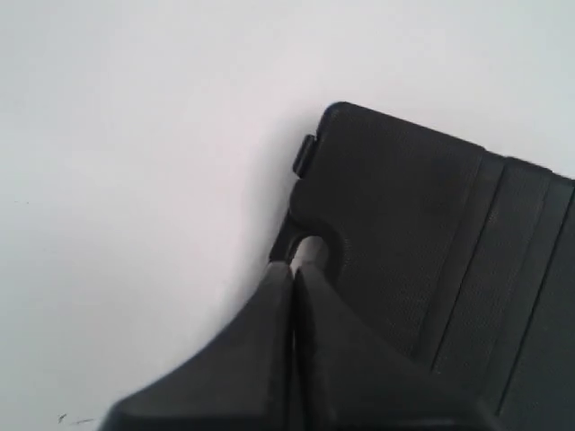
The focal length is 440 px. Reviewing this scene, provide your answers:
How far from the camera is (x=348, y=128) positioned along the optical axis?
0.878ft

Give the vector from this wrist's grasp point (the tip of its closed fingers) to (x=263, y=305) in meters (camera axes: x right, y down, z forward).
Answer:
(-0.006, -0.011, -0.029)

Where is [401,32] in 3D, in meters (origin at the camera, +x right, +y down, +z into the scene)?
(0.084, -0.121, 0.326)

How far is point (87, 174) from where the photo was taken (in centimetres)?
35.8

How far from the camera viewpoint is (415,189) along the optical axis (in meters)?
0.25

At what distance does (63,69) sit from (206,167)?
153 mm

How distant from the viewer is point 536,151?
0.987 ft

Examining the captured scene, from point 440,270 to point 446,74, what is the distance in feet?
0.49

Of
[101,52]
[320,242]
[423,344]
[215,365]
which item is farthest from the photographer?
[101,52]

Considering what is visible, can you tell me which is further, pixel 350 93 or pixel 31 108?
pixel 31 108

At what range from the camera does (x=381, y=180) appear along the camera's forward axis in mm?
259

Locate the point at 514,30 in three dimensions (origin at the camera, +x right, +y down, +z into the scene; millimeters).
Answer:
(159, -117, 312)

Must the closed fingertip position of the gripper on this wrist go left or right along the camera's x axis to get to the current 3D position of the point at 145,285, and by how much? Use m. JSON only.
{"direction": "left", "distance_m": 0.108}

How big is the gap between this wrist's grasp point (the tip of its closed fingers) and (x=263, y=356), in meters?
0.05

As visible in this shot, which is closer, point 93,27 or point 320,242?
point 320,242

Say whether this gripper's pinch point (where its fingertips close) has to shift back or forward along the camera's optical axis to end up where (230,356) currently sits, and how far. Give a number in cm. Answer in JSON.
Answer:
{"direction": "back", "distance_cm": 4.9}

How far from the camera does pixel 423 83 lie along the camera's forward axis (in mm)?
319

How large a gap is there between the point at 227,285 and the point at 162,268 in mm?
53

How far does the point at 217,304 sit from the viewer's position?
1.072 ft

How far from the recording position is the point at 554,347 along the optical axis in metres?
0.23

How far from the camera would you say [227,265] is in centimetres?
32.9

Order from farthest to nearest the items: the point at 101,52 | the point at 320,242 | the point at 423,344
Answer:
the point at 101,52 → the point at 320,242 → the point at 423,344

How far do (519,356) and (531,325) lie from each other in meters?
0.02

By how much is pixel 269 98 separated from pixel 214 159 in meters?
0.06

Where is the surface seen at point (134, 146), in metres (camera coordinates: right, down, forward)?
(-0.121, -0.041, 0.353)

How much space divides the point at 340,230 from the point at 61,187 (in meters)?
0.24

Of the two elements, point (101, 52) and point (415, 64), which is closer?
point (415, 64)
